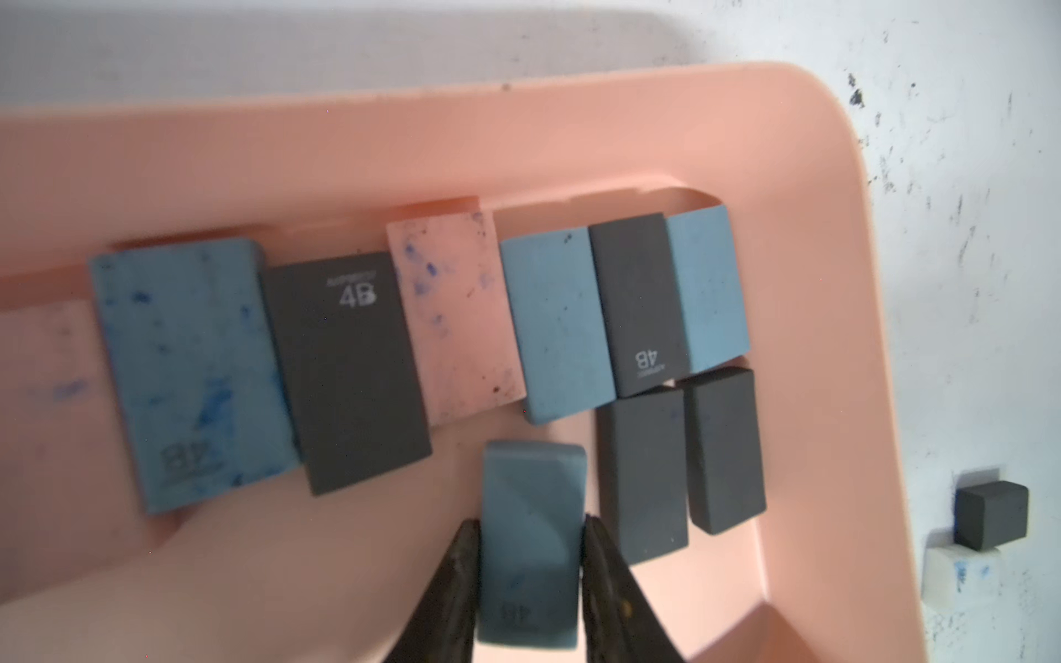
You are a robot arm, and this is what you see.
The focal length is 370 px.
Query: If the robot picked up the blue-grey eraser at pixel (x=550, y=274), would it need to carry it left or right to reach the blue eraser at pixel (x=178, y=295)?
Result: Left.
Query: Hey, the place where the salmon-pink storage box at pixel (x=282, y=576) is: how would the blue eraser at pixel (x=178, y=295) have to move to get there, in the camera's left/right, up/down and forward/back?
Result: Right 0.010 m / down 0.057 m / forward 0.013 m.
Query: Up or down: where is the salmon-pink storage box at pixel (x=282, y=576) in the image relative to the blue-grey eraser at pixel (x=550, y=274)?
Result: Down.
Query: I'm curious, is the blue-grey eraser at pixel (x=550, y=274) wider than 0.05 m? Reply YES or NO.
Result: NO.
